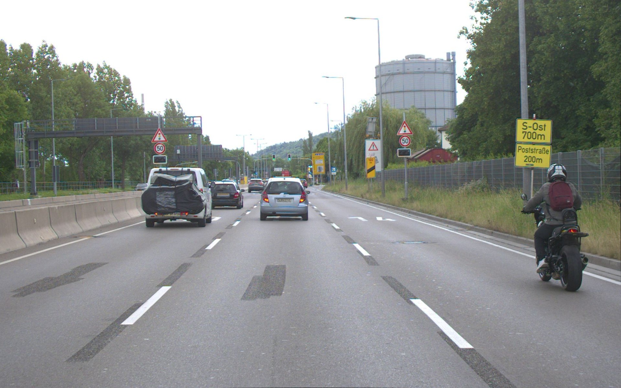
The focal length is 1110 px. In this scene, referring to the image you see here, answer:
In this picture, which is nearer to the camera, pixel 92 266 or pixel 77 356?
pixel 77 356

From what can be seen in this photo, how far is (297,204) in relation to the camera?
39292mm

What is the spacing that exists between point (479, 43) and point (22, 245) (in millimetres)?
48128

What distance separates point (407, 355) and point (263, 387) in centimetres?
193

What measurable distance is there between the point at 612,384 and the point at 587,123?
5181cm

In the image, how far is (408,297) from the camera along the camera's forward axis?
1422 cm

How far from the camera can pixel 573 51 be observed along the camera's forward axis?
5779 cm

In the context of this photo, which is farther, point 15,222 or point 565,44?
point 565,44

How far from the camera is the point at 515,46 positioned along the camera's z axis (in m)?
62.7

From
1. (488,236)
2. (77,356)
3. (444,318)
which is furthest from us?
(488,236)

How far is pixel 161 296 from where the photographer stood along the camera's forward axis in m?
14.4

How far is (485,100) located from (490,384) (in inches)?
2230

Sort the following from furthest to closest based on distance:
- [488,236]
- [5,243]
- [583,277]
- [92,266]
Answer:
[488,236]
[5,243]
[92,266]
[583,277]

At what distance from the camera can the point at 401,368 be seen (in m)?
8.90

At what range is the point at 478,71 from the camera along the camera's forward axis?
206 feet

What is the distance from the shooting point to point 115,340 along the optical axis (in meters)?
10.4

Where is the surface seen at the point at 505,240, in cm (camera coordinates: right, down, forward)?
(484, 122, 2725)

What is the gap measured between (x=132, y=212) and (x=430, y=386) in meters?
32.7

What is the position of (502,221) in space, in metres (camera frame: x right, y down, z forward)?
(5.20, 0.85, 29.68)

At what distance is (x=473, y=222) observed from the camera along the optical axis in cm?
3459

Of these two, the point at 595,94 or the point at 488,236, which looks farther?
the point at 595,94

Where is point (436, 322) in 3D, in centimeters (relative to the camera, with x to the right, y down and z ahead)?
(135, 139, 1177)

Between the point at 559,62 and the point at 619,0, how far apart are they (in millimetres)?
15420
